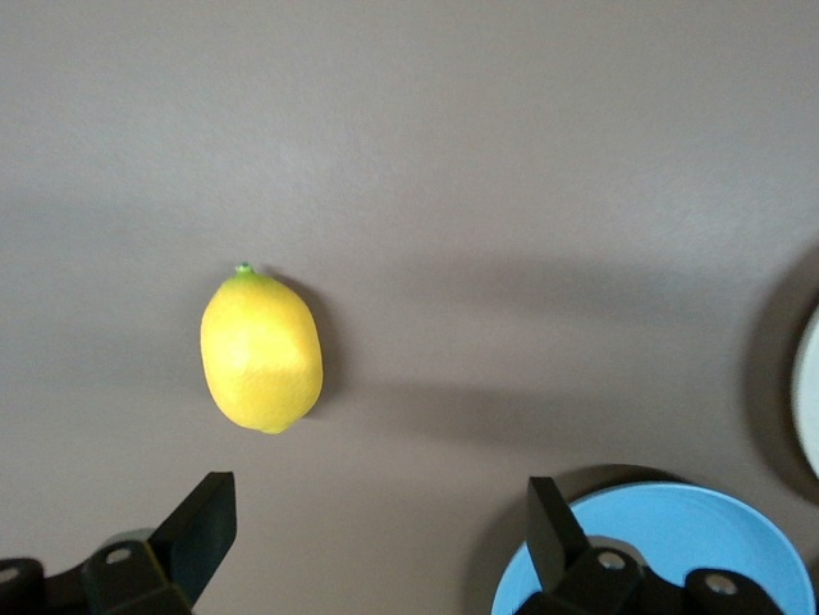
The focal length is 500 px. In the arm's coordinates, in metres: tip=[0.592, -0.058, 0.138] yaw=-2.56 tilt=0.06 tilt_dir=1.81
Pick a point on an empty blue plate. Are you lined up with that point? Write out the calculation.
Empty blue plate: at (677, 551)
Where the gripper would land: (401, 381)
Gap right in the image: about 0.173 m
Gap up in the image: about -0.111 m
Image right, in the arm's axes = (cos(yaw), sin(yaw)) = (cos(-2.56), sin(-2.56)) = (-0.836, -0.549)
Image up, in the arm's axes = (-sin(yaw), cos(yaw)) = (0.549, -0.836)
Move = gap right * image right + gap up * image up = 0.173 * (-0.836, -0.549) + (-0.111) * (0.549, -0.836) = (-0.206, -0.002) m
Target = tip + move = (0.592, -0.058) + (-0.206, -0.002) = (0.386, -0.060) m
Distance to move = sqrt((-0.206)^2 + (-0.002)^2) = 0.206 m
Lined up (within 0.02 m)? 0.206 >= 0.02, so no
